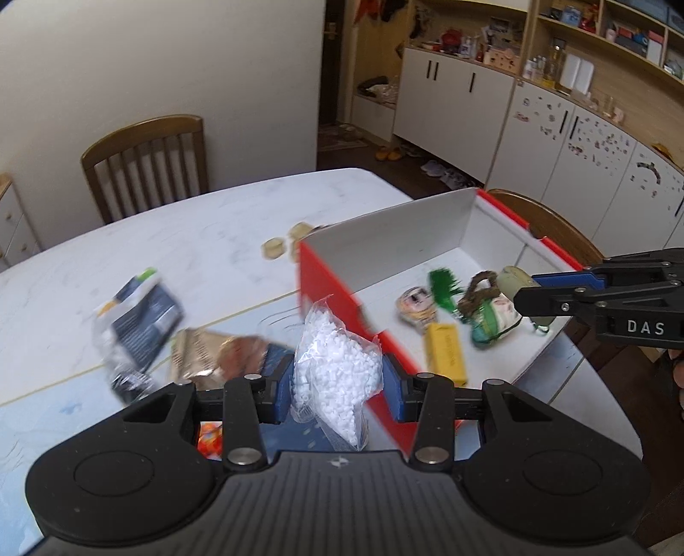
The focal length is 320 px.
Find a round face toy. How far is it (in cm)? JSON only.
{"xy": [417, 301], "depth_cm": 34.4}
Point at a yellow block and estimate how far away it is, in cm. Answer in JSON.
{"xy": [447, 357], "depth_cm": 29.6}
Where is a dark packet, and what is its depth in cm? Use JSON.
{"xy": [141, 312], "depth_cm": 29.8}
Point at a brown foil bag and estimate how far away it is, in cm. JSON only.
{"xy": [200, 355], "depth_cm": 26.4}
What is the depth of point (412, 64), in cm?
198.2
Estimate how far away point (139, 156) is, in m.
0.89
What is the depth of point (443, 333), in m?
0.32
